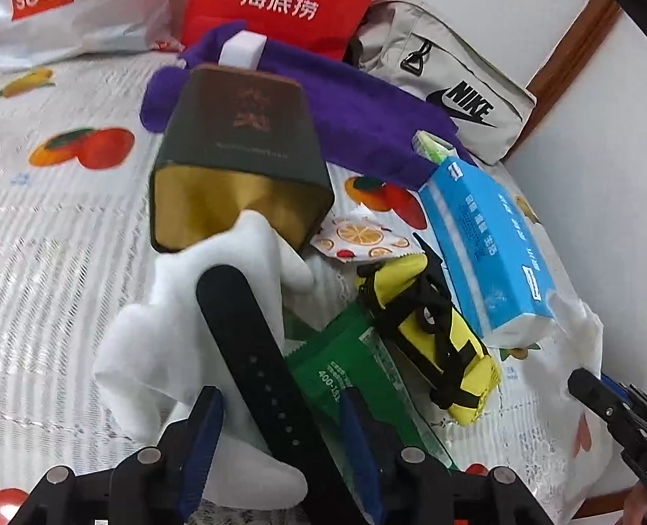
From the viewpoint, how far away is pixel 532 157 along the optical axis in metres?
0.637

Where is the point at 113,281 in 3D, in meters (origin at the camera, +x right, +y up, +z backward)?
(-0.101, -0.006, -0.131)

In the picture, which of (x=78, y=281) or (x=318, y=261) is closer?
(x=78, y=281)

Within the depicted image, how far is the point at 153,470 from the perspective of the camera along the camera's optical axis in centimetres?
5.6

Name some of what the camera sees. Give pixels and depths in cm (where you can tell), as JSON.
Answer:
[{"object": "green packet", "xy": [339, 353], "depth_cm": 13.5}, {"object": "blue tissue pack", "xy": [489, 249], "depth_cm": 21.1}, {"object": "yellow mesh pouch", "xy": [437, 343]}, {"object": "white Miniso bag", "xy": [69, 0]}, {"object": "grey Nike bag", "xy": [448, 77], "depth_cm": 39.7}, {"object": "dark green tin", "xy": [234, 160], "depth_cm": 12.2}]

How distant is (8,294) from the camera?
0.099 m

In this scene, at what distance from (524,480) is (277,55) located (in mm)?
508

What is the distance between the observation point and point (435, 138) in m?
0.352

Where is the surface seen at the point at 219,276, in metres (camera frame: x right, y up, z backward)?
(-0.038, -0.005, -0.113)

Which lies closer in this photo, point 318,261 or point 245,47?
point 318,261

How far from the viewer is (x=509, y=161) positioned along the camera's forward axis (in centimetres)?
70.2

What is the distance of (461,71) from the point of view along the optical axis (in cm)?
39.5

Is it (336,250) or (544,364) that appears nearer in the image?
(336,250)

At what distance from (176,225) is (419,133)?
312mm

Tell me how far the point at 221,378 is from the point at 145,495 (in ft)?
0.188

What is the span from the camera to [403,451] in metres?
0.074

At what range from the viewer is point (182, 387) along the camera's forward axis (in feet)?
0.298

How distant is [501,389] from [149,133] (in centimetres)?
32.8
